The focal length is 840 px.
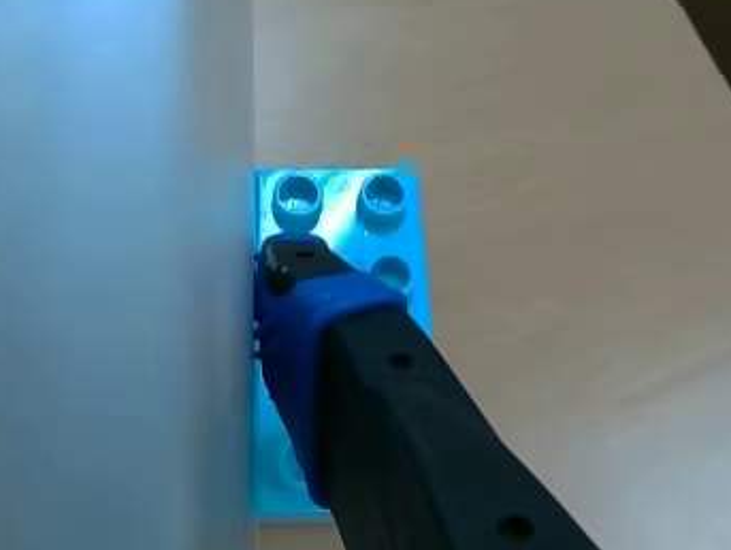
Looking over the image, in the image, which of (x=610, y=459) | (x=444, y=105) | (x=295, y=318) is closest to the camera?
(x=295, y=318)

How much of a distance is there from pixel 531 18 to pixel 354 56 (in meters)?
0.05

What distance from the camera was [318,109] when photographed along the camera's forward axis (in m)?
0.20

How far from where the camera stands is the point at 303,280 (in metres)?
0.11

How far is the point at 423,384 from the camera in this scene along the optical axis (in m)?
0.09

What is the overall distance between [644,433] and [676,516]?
0.061 ft

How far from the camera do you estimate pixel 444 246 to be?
0.20m

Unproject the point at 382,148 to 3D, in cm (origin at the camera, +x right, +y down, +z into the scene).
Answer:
(0.4, -3.1, 20.2)

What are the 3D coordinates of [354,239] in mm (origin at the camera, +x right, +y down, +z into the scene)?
(-2, -6, 148)

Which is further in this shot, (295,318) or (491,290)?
(491,290)

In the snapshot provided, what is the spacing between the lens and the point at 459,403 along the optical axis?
84 mm

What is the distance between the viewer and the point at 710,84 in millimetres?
235

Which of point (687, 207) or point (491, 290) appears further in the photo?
point (687, 207)

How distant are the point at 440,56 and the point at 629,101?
53 millimetres

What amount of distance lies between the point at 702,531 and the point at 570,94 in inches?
4.35

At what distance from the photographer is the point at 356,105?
20.4 centimetres

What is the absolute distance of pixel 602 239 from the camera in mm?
209

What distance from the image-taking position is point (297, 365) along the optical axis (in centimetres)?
10.6

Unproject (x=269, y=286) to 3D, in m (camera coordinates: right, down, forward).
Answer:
(-0.013, 0.002, 0.115)

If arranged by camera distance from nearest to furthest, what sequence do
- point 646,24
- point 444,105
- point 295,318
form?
point 295,318
point 444,105
point 646,24

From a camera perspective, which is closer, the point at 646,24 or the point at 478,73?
the point at 478,73

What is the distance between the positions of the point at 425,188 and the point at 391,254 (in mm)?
58

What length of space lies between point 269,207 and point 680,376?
111mm
